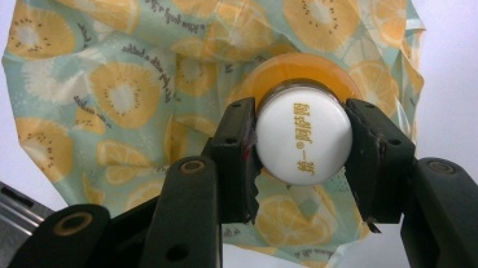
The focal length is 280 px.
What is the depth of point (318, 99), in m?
0.089
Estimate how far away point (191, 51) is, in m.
0.181
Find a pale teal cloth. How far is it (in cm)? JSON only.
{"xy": [122, 80], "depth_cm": 18.1}
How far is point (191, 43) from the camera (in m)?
0.177
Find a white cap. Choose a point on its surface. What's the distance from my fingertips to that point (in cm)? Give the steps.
Where the fingertips would meet: at (298, 131), depth ≈ 11.4 cm
White cap: at (305, 145), depth ≈ 9.2 cm
Forward = object depth − fingertip depth = 9.2 − 11.4 = -2.2 cm
Right of the fingertips ≈ 0.0 cm
Down from the fingertips ≈ 0.3 cm
Distance = √(forward² + right² + down²) = √((-2.2)² + 0.0² + 0.3²) = 2.2 cm
